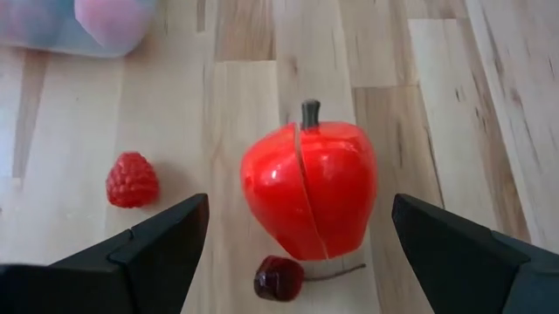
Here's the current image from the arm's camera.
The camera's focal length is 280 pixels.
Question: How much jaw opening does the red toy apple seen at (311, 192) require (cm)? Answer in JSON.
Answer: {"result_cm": 5.6}

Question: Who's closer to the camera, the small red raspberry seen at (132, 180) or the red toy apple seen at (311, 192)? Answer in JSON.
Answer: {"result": "red toy apple"}

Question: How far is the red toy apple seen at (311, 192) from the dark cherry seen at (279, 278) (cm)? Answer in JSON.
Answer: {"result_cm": 4.6}

